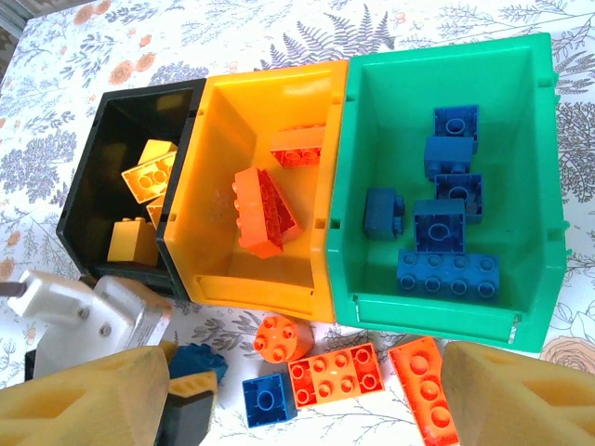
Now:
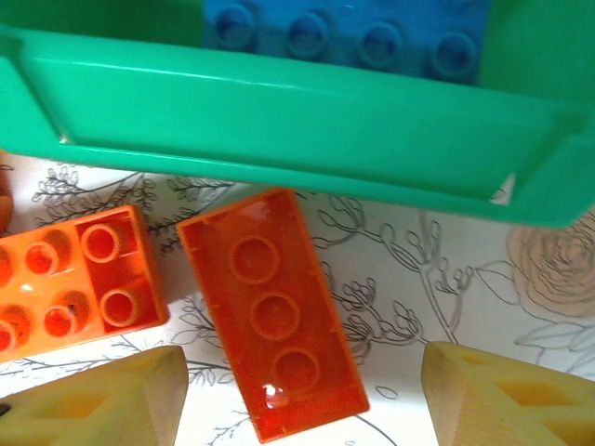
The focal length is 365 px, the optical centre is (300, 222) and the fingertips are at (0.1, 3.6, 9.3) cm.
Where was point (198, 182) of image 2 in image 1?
[390, 334]
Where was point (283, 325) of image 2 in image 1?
[432, 395]
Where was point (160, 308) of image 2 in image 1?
[382, 384]
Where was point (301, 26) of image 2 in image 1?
[430, 281]
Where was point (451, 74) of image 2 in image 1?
[485, 296]
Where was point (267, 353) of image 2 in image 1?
[427, 408]
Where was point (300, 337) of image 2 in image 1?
[440, 401]
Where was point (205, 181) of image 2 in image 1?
[394, 333]
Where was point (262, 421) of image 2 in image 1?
[427, 443]
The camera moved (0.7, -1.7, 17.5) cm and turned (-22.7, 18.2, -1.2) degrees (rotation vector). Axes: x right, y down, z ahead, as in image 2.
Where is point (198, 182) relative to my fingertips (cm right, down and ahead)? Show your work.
Match in image 1: (390, 334)
Lens distortion: small
With the camera's turn undone = (390, 334) rotated by (22.7, -18.2, 1.2) degrees = (269, 184)
Disparity in x = 269 - 198 = 71 px
Pixels from centre = 269 - 300 = -31 px
Depth = (focal length * move right - pixels from centre * move ahead) / disparity = (365 * 0.7 - (-31) * 17.5) / 71 = (255.5 - (-542.5)) / 71 = 798 / 71 = 11.2 cm
Right of the camera = (x - centre x) * depth / focal length = (198 - 300) * 11.2 / 365 = -3.1 cm
Down from the camera = (y - centre y) * depth / focal length = (182 - 222) * 11.2 / 365 = -1.2 cm
From the fingertips = (right, down, depth) - fingertips = (-3.1, -1.2, 11.2) - (0.1, 3.6, 9.3) = (-3.2, -4.8, 1.9) cm
Between the fingers? no
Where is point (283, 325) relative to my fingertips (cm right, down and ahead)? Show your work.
Match in image 1: (432, 395)
Lens distortion: small
With the camera's turn undone = (432, 395) rotated by (22.7, -18.2, 1.2) degrees = (302, 234)
Disparity in y = 234 - 325 = -91 px
Pixels from centre = 234 - 222 = 12 px
Depth = (focal length * move down - pixels from centre * move ahead) / disparity = (365 * (-1.7) - 12 * 17.5) / (-91) = (-620.5 - 210) / (-91) = -830.5 / (-91) = 9.1 cm
Right of the camera = (x - centre x) * depth / focal length = (283 - 300) * 9.1 / 365 = -0.4 cm
Down from the camera = (y - centre y) * depth / focal length = (325 - 222) * 9.1 / 365 = 2.6 cm
From the fingertips = (right, down, depth) - fingertips = (-0.4, 2.6, 9.1) - (0.1, 3.6, 9.3) = (-0.5, -1.0, -0.2) cm
Between the fingers? yes
